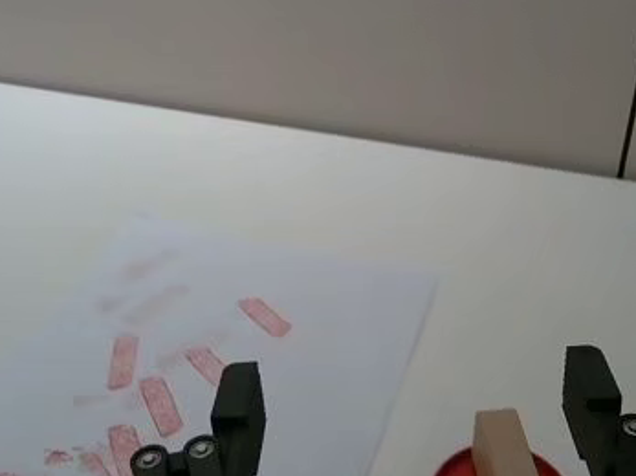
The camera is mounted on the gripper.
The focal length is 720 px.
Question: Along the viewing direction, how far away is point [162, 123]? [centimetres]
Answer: 59.0 cm

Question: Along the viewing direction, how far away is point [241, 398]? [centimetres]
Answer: 16.5 cm

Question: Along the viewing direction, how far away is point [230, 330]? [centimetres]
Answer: 41.8 cm

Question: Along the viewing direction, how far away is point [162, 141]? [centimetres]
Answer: 56.9 cm

